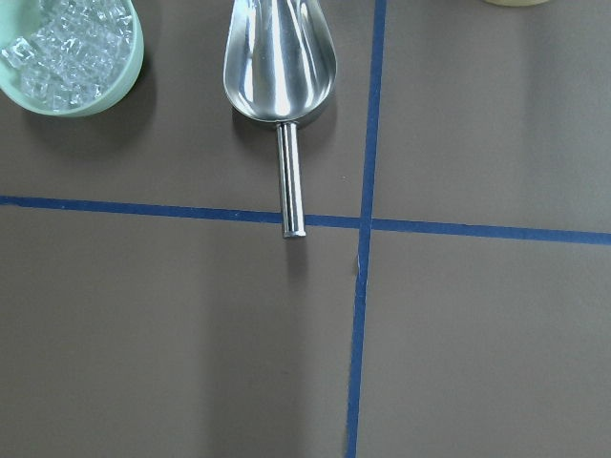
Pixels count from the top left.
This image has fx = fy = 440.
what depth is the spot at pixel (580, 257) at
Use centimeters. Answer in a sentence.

I'd say 38.0 cm.

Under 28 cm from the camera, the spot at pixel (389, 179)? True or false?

false

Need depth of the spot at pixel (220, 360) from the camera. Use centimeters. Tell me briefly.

40.1 cm or so.

